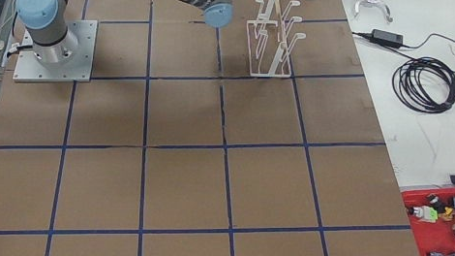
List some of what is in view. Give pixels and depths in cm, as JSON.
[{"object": "red parts tray", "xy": [451, 225], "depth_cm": 100.0}, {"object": "coiled black cable", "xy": [425, 84], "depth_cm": 123.6}]
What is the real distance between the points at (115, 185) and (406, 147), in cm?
90.8
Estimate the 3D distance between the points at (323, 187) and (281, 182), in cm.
11.7
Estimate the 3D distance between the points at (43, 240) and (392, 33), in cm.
135.3
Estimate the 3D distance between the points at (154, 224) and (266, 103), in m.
0.50
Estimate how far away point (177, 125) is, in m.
1.09
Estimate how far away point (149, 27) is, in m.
1.29
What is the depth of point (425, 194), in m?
1.03
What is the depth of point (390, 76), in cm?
126.0
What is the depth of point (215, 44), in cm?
124.9
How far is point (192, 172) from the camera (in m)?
1.02
